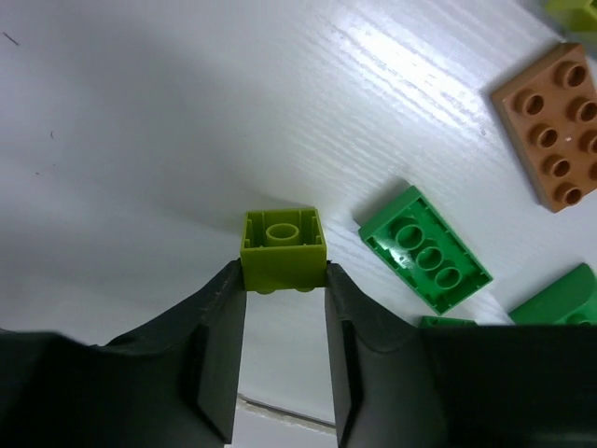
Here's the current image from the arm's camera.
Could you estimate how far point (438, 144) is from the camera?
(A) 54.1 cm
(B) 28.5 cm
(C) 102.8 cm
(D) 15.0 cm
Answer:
D
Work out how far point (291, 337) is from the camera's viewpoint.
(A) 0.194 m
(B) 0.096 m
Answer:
A
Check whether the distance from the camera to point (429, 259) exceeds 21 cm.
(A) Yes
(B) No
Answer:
B
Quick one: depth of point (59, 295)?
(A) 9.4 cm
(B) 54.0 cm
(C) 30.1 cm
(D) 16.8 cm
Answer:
D
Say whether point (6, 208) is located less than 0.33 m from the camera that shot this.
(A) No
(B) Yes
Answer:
B
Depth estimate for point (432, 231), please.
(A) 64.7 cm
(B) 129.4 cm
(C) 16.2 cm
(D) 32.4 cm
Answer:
C
